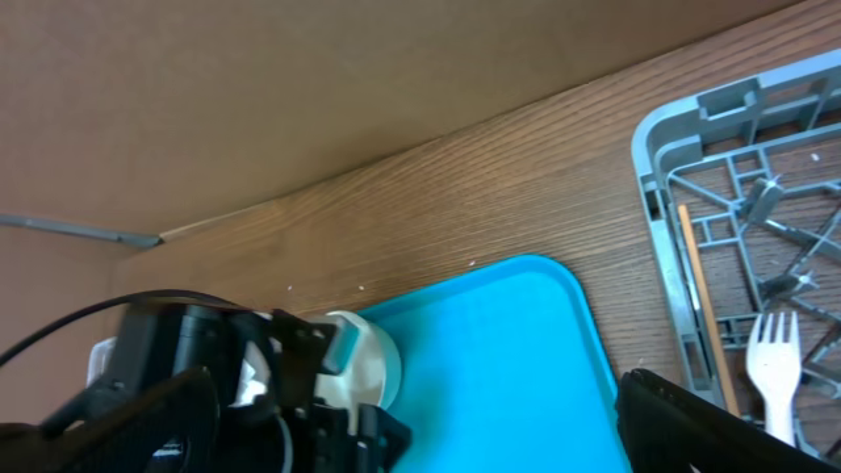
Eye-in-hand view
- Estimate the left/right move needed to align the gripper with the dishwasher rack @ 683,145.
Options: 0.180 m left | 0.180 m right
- 0.180 m right
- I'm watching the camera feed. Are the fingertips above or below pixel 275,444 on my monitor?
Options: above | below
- above
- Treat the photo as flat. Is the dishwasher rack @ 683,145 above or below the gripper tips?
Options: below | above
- above
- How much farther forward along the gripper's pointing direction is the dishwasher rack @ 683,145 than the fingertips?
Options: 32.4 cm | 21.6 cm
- 21.6 cm
